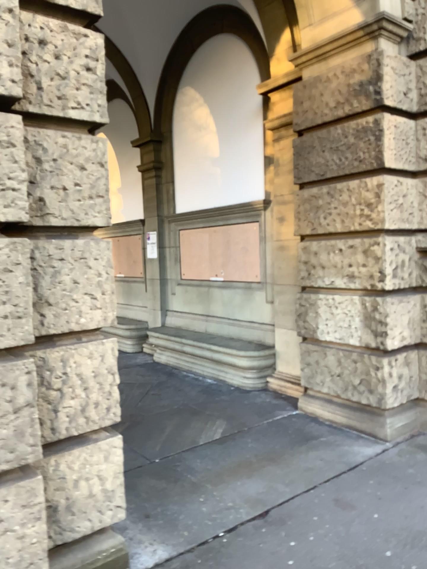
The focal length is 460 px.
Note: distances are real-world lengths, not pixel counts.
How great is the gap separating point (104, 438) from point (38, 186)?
1.28 metres

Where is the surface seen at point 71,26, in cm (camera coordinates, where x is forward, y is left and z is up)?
(220, 67, 119)

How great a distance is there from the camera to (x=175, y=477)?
11.1 feet

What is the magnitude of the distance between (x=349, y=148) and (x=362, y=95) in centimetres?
45

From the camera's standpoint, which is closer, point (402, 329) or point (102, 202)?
point (102, 202)

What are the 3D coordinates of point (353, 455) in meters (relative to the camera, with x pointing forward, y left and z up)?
(3.69, -1.12, -1.41)

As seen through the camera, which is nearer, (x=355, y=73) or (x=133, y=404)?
(x=355, y=73)

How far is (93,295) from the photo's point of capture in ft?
7.56

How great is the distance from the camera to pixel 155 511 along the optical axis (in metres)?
2.96

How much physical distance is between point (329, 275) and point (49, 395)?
292cm

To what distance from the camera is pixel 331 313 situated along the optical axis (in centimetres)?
436

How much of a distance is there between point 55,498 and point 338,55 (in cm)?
407

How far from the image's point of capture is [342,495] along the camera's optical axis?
10.2 feet

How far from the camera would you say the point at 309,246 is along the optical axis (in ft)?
15.0

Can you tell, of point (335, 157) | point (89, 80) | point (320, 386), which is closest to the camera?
point (89, 80)

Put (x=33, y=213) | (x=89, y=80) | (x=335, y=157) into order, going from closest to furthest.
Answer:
(x=33, y=213)
(x=89, y=80)
(x=335, y=157)

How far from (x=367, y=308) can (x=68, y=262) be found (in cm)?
274

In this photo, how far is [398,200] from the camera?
3865 mm

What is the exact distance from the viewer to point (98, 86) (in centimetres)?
228

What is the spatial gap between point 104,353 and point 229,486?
155cm

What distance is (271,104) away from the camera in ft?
15.9

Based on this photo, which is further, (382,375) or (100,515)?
(382,375)

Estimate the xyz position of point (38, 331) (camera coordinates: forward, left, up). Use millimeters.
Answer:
(2146, 808, -245)
